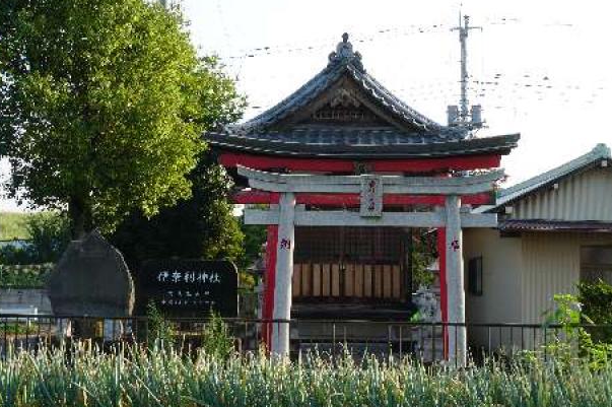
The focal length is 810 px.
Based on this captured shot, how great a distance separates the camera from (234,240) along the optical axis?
33540 mm

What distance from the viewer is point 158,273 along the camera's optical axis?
16728 millimetres

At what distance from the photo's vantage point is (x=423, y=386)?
773cm

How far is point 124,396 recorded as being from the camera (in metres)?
8.08

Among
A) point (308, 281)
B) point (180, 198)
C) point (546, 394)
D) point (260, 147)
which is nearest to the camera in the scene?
point (546, 394)

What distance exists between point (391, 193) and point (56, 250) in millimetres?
48235

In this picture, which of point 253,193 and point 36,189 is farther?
point 36,189

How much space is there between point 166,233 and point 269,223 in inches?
629

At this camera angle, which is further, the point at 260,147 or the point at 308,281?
the point at 308,281

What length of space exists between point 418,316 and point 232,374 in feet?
53.7

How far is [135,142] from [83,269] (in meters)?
7.03

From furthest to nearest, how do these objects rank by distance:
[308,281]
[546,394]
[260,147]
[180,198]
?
[180,198]
[308,281]
[260,147]
[546,394]

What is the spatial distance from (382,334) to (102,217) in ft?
31.5

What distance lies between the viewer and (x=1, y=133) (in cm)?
2168

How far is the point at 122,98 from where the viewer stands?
21.3m

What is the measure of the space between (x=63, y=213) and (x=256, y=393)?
19.1 metres

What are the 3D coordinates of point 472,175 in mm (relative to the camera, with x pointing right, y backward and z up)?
(3140, -15244, 536)

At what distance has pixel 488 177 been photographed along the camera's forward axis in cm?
1496

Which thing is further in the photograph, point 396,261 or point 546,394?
point 396,261

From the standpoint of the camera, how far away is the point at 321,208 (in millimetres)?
20670

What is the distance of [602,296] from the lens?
16160 mm

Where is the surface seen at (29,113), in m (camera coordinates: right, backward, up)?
(-7.09, -20.84, 2.32)

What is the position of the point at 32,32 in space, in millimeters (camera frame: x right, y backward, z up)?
(-6830, -20298, 4265)
